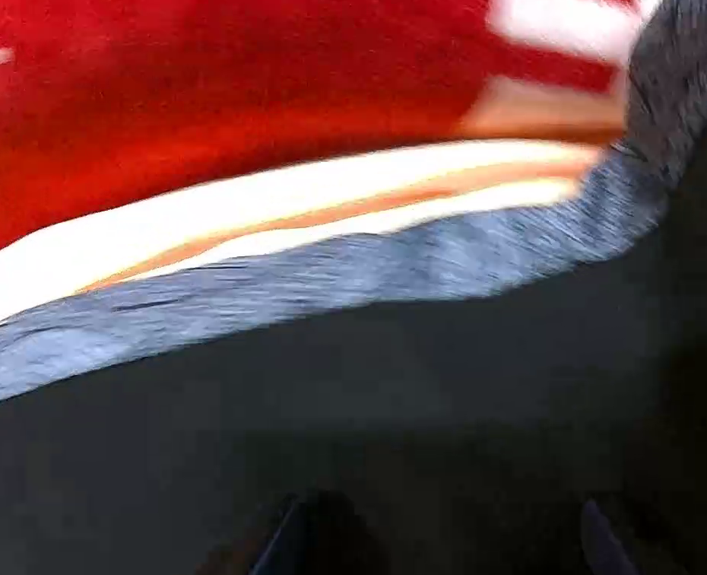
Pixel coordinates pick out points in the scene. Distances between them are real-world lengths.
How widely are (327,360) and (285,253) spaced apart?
0.147ft

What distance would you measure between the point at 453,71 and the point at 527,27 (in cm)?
3.3

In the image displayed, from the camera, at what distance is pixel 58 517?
0.437 ft

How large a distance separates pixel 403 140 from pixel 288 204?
0.053m

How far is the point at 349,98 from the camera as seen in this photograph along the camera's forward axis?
0.560 feet

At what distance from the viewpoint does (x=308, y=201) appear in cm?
18.5

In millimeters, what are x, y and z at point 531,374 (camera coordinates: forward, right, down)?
(145, 58, 28)

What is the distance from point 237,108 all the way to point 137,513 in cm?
14.6

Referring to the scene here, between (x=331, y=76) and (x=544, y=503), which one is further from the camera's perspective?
(x=331, y=76)

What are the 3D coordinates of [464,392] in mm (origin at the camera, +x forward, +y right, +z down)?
(145, 36, 34)

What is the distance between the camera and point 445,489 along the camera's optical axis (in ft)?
0.425

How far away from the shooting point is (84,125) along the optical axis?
6.16 inches

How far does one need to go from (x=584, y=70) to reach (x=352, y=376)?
0.151 meters

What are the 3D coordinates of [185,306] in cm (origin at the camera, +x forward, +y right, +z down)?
(16.6, -6.2, 0.5)

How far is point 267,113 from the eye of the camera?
0.171 meters

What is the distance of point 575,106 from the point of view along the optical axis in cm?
17.6

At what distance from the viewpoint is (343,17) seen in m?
0.143

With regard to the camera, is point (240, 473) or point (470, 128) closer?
point (240, 473)

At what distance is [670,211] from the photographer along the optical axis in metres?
0.157

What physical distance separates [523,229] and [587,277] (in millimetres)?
30

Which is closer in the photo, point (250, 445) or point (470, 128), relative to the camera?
point (250, 445)
